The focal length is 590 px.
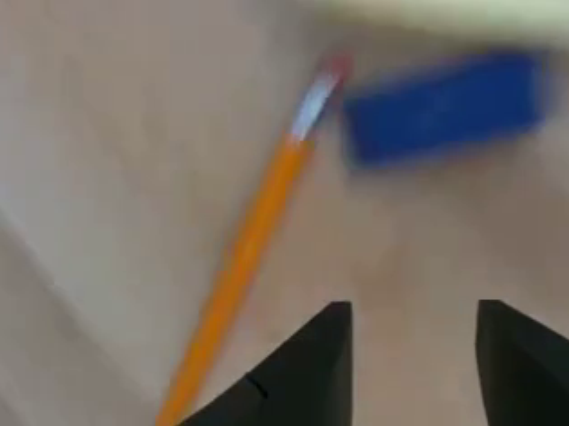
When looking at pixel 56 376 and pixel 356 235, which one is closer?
pixel 356 235

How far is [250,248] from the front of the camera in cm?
16.1

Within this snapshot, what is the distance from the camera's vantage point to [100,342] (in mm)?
184

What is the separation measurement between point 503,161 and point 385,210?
31 mm

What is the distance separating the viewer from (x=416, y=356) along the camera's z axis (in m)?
0.152

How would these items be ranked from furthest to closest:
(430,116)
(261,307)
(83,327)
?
1. (83,327)
2. (261,307)
3. (430,116)

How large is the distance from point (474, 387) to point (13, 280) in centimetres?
14.0

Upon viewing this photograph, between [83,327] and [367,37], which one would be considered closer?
[367,37]

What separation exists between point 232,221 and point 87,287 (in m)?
0.052

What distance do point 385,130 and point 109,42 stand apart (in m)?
0.080

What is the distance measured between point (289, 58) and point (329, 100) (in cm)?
1.5

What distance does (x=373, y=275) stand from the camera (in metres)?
0.152

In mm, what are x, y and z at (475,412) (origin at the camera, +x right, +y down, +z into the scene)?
(51, 53, 148)

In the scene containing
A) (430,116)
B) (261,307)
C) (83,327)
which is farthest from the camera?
(83,327)

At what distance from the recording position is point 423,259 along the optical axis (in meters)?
0.147

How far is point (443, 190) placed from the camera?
0.143m

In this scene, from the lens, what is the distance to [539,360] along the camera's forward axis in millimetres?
74

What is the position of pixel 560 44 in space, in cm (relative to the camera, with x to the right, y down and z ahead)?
(6.2, -3.8, 12.6)

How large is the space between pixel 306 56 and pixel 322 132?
0.75 inches

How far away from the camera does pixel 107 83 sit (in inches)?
6.66

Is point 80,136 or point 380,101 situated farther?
point 80,136

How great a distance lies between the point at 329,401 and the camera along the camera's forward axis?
74 mm

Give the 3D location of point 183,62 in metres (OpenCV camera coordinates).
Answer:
(-0.026, -0.039, 0.161)
